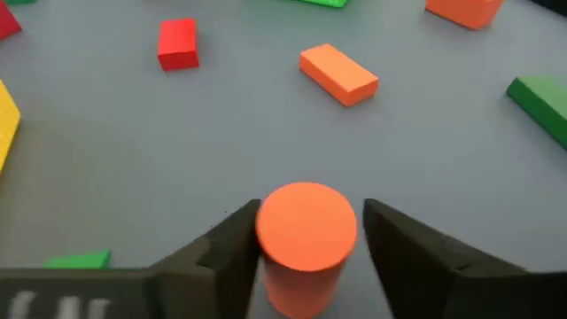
Input: Could you estimate how far the salmon block near (x=339, y=73) is from the camera? Use a full sentence.
Output: The distance from the camera to the salmon block near (x=339, y=73) is 21.2 centimetres.
Input: Could you estimate how far the red block near (x=178, y=43) is from the camera? Use a full sentence.
Output: The distance from the camera to the red block near (x=178, y=43) is 23.9 centimetres.
Input: Could you estimate how far the upright salmon-orange cylinder block near (x=305, y=238) is from the camera? Use a full sentence.
Output: The distance from the camera to the upright salmon-orange cylinder block near (x=305, y=238) is 7.8 centimetres.
Input: Could you estimate how far the spot at pixel (x=14, y=99) is from the camera? Use a full sentence.
Output: The distance from the camera to the spot at pixel (x=14, y=99) is 21.4 centimetres.
